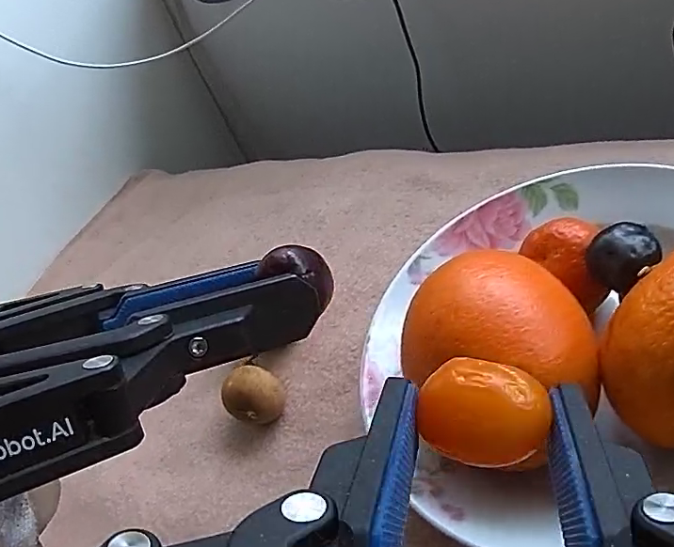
Operator: Nearer to camera: the point at x=491, y=257, or the point at x=640, y=401?
Robot: The point at x=640, y=401
Operator: What's the camera depth reading for the small mandarin located at x=487, y=413? It may not be in the frame, in which case answer NOT_FOUND.
Robot: 107 mm
Operator: Between the point at x=477, y=453 and the point at x=261, y=339, which is at greater depth?
Robot: The point at x=261, y=339
Operator: Estimate the distance from the camera to the small brown longan. It may not be in the frame, in which case answer NOT_FOUND.
Robot: 254 mm
